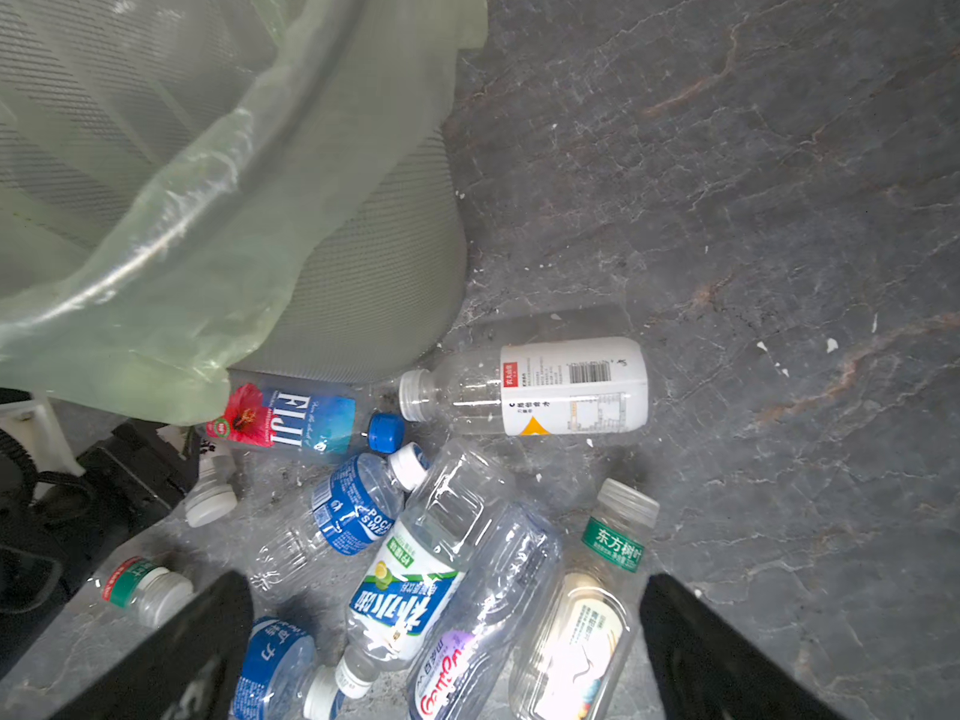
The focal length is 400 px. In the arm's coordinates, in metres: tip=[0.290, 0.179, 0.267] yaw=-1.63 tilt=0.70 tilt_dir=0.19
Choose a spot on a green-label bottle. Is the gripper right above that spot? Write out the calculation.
Green-label bottle: pixel (614, 543)
Going straight down, the gripper lands at: (516, 490)
Gap right in the image ≈ 0.072 m
Gap up in the image ≈ -0.030 m
Image right, in the arm's axes = (cos(yaw), sin(yaw)) = (cos(-1.63), sin(-1.63)) = (-0.059, -0.998)
Image up, in the arm's axes = (-sin(yaw), cos(yaw)) = (0.998, -0.059)
Move = gap right × image right + gap up × image up = 0.072 × (-0.059, -0.998) + (-0.030) × (0.998, -0.059) = (-0.034, -0.070) m
New position = tip + move = (0.290, 0.179) + (-0.034, -0.070) = (0.256, 0.109) m
Length of the move = √((-0.034)² + (-0.070)²) = 0.078 m
Lined up (within 0.02 m)? 0.078 ≥ 0.02, so no
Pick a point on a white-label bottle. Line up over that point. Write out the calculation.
White-label bottle: pixel (570, 386)
Going straight down, the gripper lands at: (516, 490)
Gap right in the image ≈ 0.044 m
Gap up in the image ≈ 0.073 m
Image right, in the arm's axes = (cos(yaw), sin(yaw)) = (cos(-1.63), sin(-1.63)) = (-0.059, -0.998)
Image up, in the arm's axes = (-sin(yaw), cos(yaw)) = (0.998, -0.059)
Move = gap right × image right + gap up × image up = 0.044 × (-0.059, -0.998) + 0.073 × (0.998, -0.059) = (0.070, -0.048) m
New position = tip + move = (0.290, 0.179) + (0.070, -0.048) = (0.360, 0.131) m
Length of the move = √(0.070² + (-0.048)²) = 0.085 m
Lined up already (within 0.02 m)? 0.085 ≥ 0.02, so no
